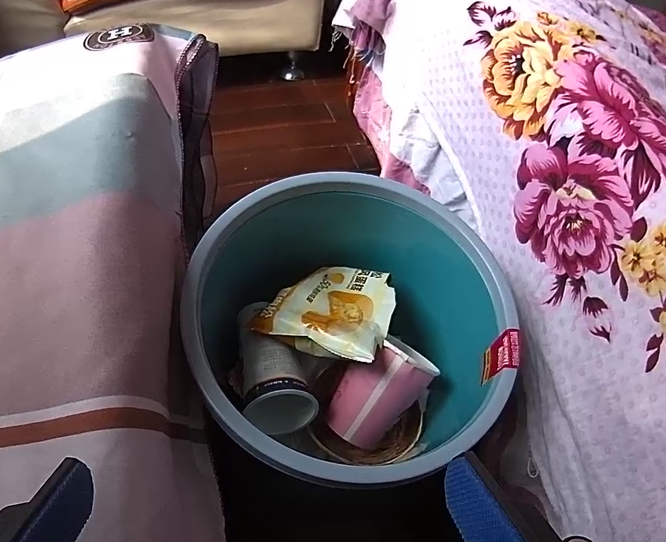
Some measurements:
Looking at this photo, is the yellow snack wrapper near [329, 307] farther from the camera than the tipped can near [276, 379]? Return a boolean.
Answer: True
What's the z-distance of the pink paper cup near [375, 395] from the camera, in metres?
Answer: Close to 0.325 metres.
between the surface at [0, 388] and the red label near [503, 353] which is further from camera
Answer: The red label near [503, 353] lies farther out.
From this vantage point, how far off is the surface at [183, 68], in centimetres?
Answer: The camera is 43.2 centimetres from the surface at [183, 68].
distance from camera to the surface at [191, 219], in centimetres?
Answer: About 71.8 centimetres.
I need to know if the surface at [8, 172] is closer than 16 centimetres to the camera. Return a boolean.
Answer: False
